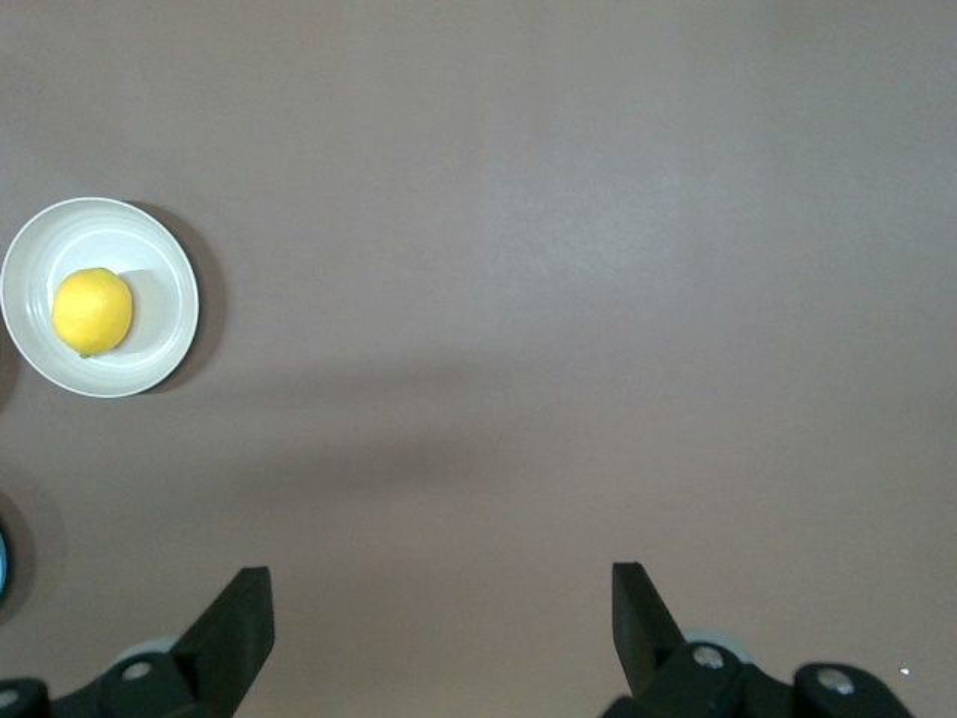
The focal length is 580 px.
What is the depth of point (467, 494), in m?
0.610
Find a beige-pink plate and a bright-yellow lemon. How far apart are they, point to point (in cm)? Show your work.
Beige-pink plate: pixel (160, 277), depth ≈ 58.1 cm
Bright-yellow lemon: pixel (93, 313), depth ≈ 53.4 cm
Offset in the image plane ≈ 5.5 cm
Depth offset = 58.1 - 53.4 = 4.7 cm
Straight-line distance = √(offset in the image plane² + depth offset²) = √(5.5² + 4.7²) = 7.2 cm
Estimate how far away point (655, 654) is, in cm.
11.3
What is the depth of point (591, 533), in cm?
61.3
